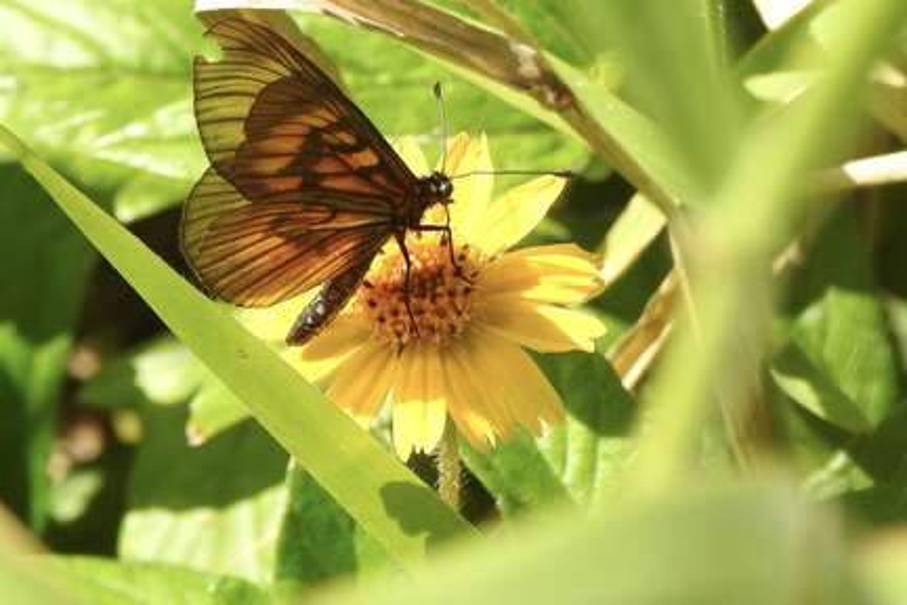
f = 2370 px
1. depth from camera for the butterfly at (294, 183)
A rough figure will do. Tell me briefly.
Depth: 0.18 m.
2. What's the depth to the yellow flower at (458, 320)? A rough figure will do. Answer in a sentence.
Its depth is about 0.18 m.
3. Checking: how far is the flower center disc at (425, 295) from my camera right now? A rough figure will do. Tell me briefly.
0.18 m or so.
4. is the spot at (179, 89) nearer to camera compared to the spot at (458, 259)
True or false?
false
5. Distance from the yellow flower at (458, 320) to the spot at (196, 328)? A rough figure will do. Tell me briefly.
0.03 m
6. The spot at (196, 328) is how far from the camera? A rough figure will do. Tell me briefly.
Approximately 0.16 m.
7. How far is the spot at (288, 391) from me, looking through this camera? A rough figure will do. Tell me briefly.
0.16 m from the camera.
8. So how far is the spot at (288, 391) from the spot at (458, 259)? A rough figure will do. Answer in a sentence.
That's roughly 0.03 m.
